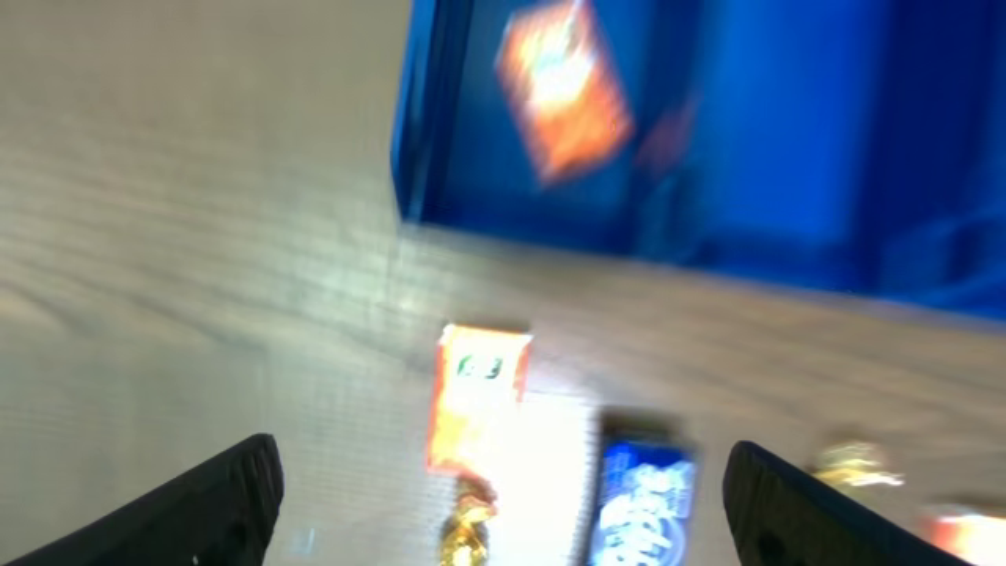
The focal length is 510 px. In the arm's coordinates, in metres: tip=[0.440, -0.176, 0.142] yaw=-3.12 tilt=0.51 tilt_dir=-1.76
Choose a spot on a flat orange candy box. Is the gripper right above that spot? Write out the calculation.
Flat orange candy box: at (477, 393)
Spot straight below the gripper: (477, 368)
Error right in the image ~ 0.000 m
Error up in the image ~ -0.012 m
Image right, in the arm's axes = (cos(yaw), sin(yaw)) = (cos(-3.12), sin(-3.12)) = (-1.000, -0.022)
Image up, in the arm's axes = (-sin(yaw), cos(yaw)) = (0.022, -1.000)
Move = error right * image right + error up * image up = 0.000 * (-1.000, -0.022) + (-0.012) * (0.022, -1.000) = (0.000, 0.012) m
Goal = tip + move = (0.440, -0.176) + (0.000, 0.012) = (0.440, -0.164) m
Length of the move = sqrt(0.000**2 + 0.012**2) = 0.012 m
Lined up (within 0.02 m)? 0.012 < 0.02, so yes
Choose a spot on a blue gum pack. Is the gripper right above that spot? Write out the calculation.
Blue gum pack: at (642, 496)
Spot straight below the gripper: (477, 368)
Error right in the image ~ 0.074 m
Error up in the image ~ -0.055 m
Image right, in the arm's axes = (cos(yaw), sin(yaw)) = (cos(-3.12), sin(-3.12)) = (-1.000, -0.022)
Image up, in the arm's axes = (-sin(yaw), cos(yaw)) = (0.022, -1.000)
Move = error right * image right + error up * image up = 0.074 * (-1.000, -0.022) + (-0.055) * (0.022, -1.000) = (-0.075, 0.053) m
Goal = tip + move = (0.440, -0.176) + (-0.075, 0.053) = (0.365, -0.123) m
Length of the move = sqrt((-0.075)**2 + 0.053**2) = 0.092 m
Lined up (within 0.02 m)? 0.092 >= 0.02, so no
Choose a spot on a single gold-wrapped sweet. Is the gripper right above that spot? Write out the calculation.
Single gold-wrapped sweet: at (466, 527)
Spot straight below the gripper: (477, 368)
Error right in the image ~ -0.005 m
Error up in the image ~ -0.078 m
Image right, in the arm's axes = (cos(yaw), sin(yaw)) = (cos(-3.12), sin(-3.12)) = (-1.000, -0.022)
Image up, in the arm's axes = (-sin(yaw), cos(yaw)) = (0.022, -1.000)
Move = error right * image right + error up * image up = -0.005 * (-1.000, -0.022) + (-0.078) * (0.022, -1.000) = (0.003, 0.078) m
Goal = tip + move = (0.440, -0.176) + (0.003, 0.078) = (0.443, -0.098) m
Length of the move = sqrt(0.003**2 + 0.078**2) = 0.078 m
Lined up (within 0.02 m)? 0.078 >= 0.02, so no
